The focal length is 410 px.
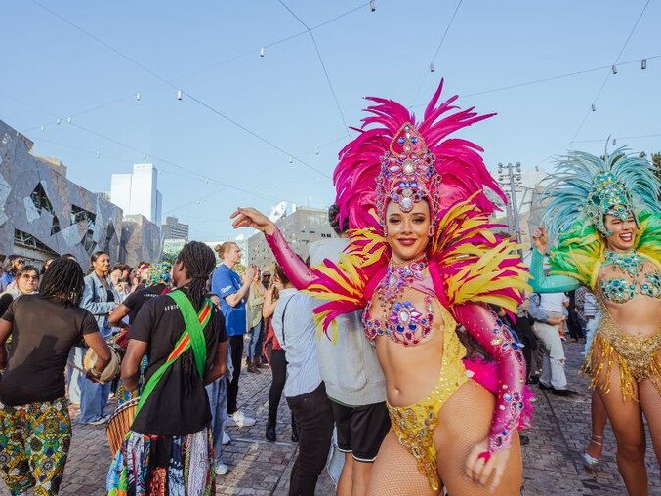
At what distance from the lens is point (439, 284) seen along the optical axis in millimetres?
1956

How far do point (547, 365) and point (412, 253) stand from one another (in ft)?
21.0

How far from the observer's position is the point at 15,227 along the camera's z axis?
26924 millimetres

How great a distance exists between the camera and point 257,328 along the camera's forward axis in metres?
9.03

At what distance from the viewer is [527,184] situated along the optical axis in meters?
34.7

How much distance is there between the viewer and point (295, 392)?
291 cm

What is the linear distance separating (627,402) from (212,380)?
2853 millimetres

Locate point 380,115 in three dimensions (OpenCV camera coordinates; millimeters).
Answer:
(282, -758, 2360)

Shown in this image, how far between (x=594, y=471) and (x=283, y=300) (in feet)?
11.1

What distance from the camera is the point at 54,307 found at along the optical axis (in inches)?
117

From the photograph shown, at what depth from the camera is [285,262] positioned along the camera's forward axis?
2.32 metres

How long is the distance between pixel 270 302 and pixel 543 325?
4.40 metres

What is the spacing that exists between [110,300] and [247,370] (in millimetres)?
3963

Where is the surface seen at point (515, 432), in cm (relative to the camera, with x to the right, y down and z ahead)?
(73, 73, 169)

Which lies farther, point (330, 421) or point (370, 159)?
point (330, 421)

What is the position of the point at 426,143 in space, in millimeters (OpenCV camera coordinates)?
(513, -567, 2239)

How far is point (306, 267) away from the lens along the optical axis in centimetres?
234

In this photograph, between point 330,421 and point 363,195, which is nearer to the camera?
point 363,195

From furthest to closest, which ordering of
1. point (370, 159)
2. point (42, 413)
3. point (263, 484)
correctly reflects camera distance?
1. point (263, 484)
2. point (42, 413)
3. point (370, 159)

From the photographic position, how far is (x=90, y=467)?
13.1 feet

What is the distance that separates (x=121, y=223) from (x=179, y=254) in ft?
173

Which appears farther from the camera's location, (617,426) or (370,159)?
(617,426)

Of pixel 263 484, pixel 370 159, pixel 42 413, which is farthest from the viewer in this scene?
pixel 263 484
